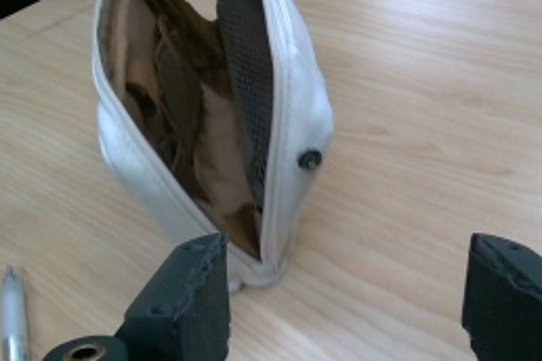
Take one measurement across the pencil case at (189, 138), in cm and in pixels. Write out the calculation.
Real span: about 8.7 cm
Endpoints: (99, 138), (328, 138)
Span in pixels = 328 - 99 = 229 px
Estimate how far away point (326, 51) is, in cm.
38.9
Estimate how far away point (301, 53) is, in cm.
18.1
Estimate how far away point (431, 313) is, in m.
0.22
